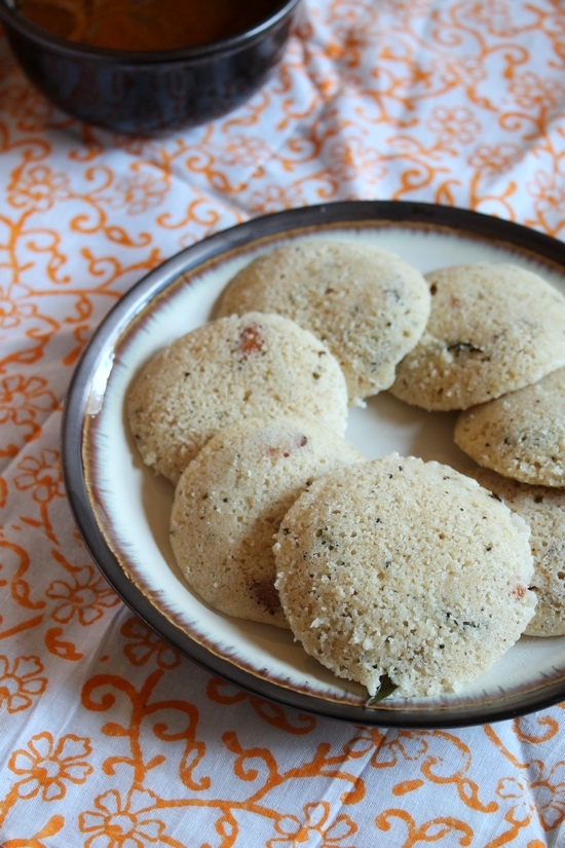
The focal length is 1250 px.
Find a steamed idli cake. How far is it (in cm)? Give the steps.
Pixel: (405, 576)
Edges: (277, 541), (532, 609)
Size in the image = sqrt((532 - 277)^2 + (609 - 541)^2) = 264 px
True size ≈ 7.8 cm
Depth = focal length * true size / size in the image = 1250 * 7.8 / 264 = 36.9 cm
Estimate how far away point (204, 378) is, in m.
0.43
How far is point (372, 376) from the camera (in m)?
0.43
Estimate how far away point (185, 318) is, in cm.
46.3
